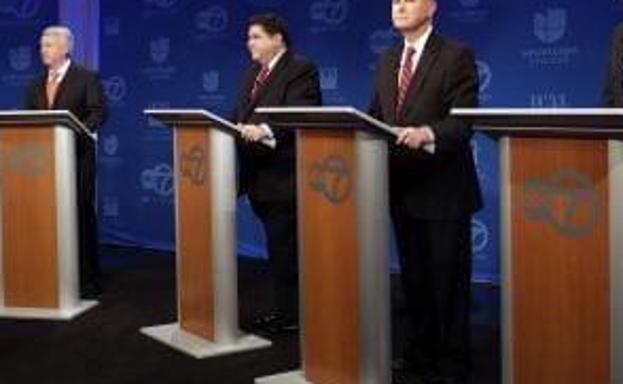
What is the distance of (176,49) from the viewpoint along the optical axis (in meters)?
7.24

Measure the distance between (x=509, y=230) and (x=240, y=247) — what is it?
14.6ft

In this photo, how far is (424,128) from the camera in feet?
10.9

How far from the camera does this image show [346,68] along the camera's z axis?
21.0 feet

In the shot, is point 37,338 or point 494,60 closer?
point 37,338

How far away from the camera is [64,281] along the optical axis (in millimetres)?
5031

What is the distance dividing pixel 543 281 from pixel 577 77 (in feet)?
10.0

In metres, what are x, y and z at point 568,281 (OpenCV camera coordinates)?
(0.64, 0.22, 2.60)

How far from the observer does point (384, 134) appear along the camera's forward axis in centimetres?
326

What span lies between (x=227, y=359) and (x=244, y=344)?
18cm

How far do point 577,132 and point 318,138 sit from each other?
115cm

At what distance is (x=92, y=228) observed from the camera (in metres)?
5.54

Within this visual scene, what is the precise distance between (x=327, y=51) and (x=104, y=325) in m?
2.49

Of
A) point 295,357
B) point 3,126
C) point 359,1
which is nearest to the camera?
point 295,357

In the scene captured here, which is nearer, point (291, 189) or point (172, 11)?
point (291, 189)

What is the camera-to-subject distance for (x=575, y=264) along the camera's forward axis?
102 inches

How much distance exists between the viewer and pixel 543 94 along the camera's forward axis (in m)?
5.61

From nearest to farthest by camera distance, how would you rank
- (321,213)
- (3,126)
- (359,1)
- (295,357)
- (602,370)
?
(602,370) < (321,213) < (295,357) < (3,126) < (359,1)

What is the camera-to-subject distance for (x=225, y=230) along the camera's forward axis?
4.23 metres

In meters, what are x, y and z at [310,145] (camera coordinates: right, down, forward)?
(0.00, -0.16, 3.53)

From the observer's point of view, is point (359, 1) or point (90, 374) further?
point (359, 1)

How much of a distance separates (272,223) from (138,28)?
3.41 m

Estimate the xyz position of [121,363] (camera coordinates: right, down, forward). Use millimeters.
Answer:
(-784, 709, 4166)
